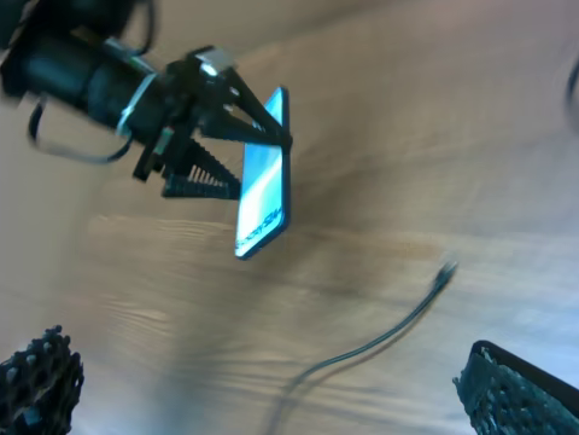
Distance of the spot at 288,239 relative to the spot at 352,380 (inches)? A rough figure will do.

8 in

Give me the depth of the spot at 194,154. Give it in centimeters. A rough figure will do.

37 cm

